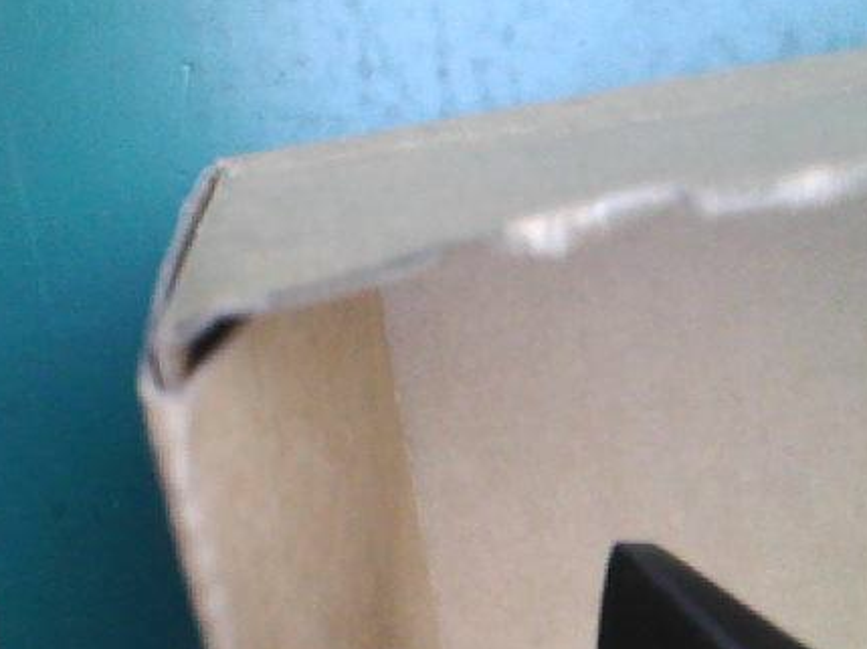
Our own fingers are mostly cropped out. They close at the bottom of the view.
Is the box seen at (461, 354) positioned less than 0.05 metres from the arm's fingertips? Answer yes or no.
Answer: no
